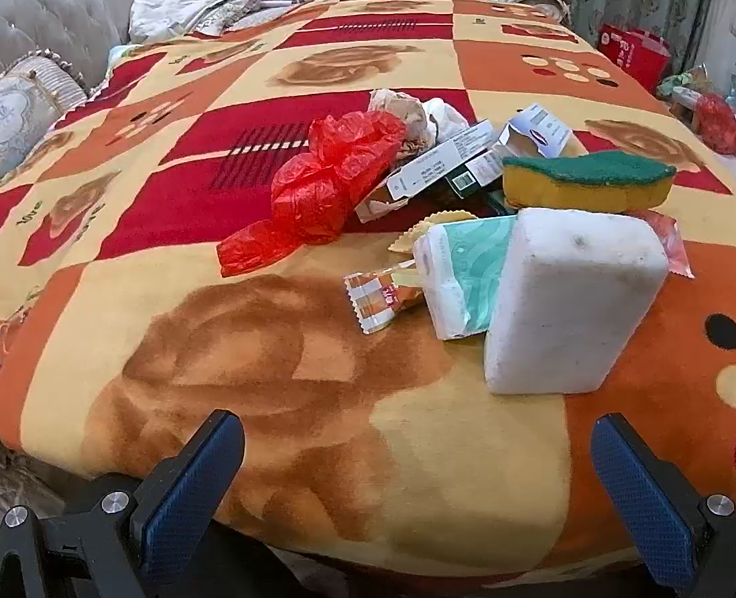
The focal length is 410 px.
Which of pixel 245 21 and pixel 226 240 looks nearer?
pixel 226 240

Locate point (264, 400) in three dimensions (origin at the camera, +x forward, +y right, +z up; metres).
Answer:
(0.190, -0.050, -0.048)

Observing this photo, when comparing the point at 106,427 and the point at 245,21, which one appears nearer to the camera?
the point at 106,427

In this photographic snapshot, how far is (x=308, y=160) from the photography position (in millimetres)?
220

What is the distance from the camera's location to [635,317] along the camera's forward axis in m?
0.13

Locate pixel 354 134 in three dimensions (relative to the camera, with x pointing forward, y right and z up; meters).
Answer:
(0.216, -0.009, 0.091)

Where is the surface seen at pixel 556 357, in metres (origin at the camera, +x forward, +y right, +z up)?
(0.153, 0.076, -0.024)

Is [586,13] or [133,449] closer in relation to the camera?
[133,449]

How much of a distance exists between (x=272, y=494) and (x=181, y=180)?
0.930ft

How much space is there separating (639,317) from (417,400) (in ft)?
0.34

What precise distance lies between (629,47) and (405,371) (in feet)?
7.54

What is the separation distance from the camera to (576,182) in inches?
7.49

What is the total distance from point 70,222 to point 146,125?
0.780ft

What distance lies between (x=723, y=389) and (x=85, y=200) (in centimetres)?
61.7

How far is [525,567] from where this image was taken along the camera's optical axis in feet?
0.50

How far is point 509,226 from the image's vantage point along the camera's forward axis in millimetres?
195

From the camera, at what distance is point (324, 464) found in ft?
0.56

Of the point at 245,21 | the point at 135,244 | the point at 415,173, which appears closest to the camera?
the point at 415,173

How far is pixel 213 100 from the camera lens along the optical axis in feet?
1.54

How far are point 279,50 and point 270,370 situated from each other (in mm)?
610

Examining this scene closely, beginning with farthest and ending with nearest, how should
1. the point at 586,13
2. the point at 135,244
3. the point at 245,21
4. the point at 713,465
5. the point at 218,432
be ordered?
1. the point at 586,13
2. the point at 245,21
3. the point at 135,244
4. the point at 713,465
5. the point at 218,432

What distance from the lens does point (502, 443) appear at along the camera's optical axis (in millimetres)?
167

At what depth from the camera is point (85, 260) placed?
280 millimetres
